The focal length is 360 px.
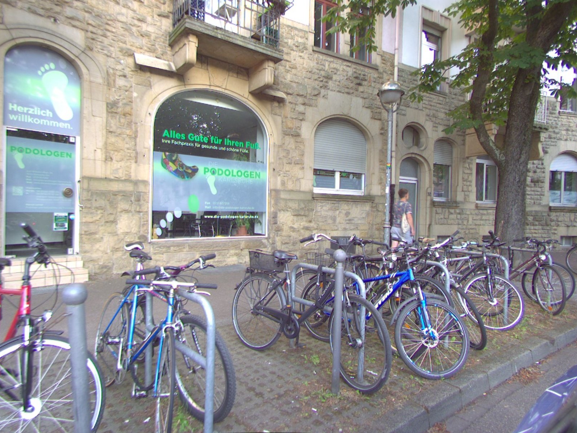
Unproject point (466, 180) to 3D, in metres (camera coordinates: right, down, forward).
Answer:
(6.02, -1.19, 12.46)

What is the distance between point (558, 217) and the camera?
13859 mm

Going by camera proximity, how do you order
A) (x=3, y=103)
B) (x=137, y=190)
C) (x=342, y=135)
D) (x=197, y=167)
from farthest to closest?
(x=342, y=135) → (x=197, y=167) → (x=137, y=190) → (x=3, y=103)

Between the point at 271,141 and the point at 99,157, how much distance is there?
3.84 metres

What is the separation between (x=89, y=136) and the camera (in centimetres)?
599

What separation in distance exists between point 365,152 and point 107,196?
23.2 ft

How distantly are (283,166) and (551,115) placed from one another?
440 inches

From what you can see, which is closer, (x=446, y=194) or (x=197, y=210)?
(x=197, y=210)

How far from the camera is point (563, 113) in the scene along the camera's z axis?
13.8 meters

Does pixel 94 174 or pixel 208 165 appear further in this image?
pixel 208 165

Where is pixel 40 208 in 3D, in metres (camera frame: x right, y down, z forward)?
(-4.09, -0.12, 5.69)

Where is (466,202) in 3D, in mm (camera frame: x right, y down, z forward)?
(6019, -452, 12466)

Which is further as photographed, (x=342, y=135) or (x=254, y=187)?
(x=342, y=135)

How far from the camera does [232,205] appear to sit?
7.93 m

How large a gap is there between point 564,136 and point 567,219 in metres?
3.00

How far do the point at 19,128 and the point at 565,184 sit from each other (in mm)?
19940

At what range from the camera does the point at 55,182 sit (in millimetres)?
5845

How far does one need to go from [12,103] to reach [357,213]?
7908 millimetres

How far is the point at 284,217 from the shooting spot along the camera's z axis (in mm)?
8764

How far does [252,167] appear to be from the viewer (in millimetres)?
8244

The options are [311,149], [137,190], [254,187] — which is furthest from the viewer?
[311,149]

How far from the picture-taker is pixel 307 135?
913cm

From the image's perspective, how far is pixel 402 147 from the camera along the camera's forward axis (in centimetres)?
1097
